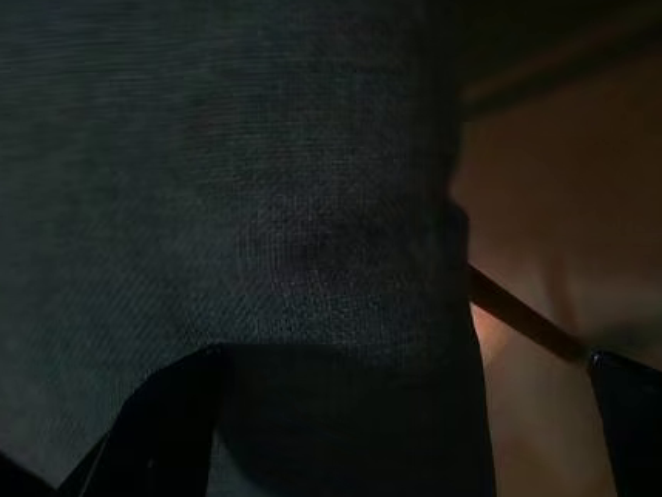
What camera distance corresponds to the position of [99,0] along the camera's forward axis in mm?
107

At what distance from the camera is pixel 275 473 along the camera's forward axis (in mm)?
111

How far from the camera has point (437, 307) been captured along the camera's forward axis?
0.10 meters

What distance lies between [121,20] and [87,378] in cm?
6.5

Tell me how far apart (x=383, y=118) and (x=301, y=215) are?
0.02m

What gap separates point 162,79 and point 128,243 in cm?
2.8

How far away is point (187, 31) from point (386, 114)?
3.4cm

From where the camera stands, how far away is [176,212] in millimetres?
106

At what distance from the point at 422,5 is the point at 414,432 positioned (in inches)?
2.78

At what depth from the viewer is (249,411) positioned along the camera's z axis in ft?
0.35

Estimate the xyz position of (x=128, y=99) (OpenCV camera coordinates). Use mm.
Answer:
(-33, -25, 107)

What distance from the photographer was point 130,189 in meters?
0.11

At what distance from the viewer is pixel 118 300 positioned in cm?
11.4

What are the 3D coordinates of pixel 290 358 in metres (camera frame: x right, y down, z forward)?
(-0.007, 0.019, 0.105)

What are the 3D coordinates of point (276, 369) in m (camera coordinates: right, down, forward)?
(-0.009, 0.021, 0.105)

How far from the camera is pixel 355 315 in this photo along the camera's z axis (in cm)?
10.2

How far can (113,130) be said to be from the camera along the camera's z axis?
0.11 m

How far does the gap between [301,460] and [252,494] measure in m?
0.01
